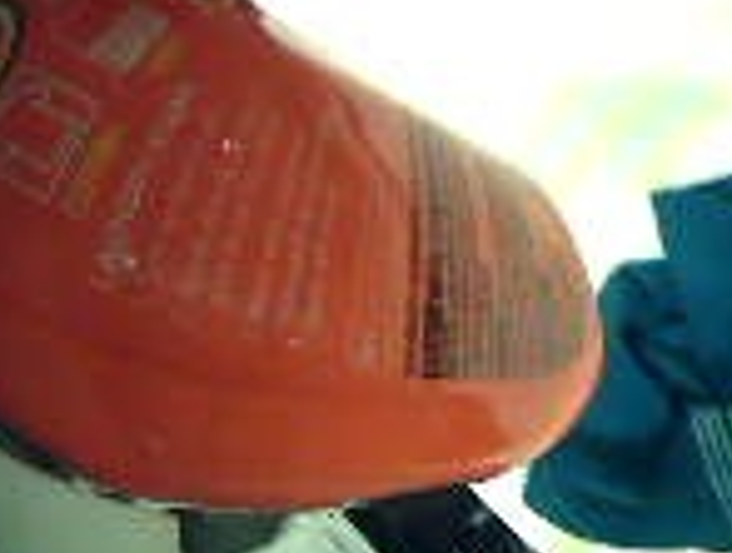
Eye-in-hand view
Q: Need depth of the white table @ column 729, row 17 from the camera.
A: 8.3 in
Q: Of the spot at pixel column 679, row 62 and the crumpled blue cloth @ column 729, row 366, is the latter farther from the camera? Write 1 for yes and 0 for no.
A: 0
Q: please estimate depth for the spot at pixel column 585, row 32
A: 13.0 in
